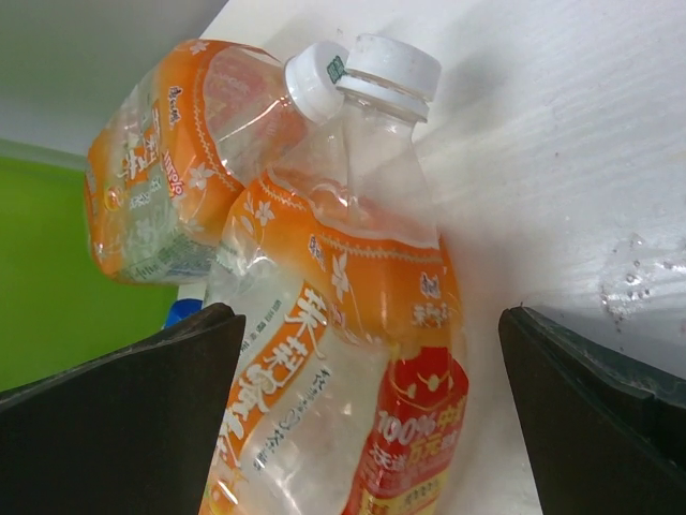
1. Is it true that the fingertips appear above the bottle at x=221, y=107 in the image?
No
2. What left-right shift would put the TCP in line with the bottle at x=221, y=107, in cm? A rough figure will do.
Left 6 cm
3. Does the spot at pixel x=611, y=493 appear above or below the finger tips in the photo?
Below
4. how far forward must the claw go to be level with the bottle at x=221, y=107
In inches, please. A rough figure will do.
4 in
